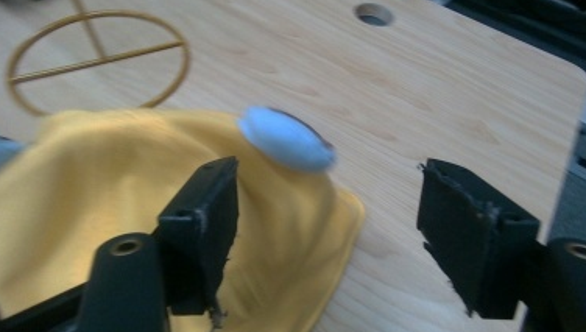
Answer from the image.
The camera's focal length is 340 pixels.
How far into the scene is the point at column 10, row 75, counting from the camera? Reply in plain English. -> 0.308 m.
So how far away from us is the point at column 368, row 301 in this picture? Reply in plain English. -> Maybe 0.228 m.
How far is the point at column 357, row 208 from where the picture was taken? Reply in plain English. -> The depth is 0.262 m.
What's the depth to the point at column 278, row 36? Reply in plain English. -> 0.377 m or so.
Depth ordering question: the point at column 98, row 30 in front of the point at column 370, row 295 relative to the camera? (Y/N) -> N.
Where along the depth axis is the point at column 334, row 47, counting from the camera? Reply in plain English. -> Approximately 0.377 m.
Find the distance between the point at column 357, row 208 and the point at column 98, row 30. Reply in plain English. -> approx 0.321 m
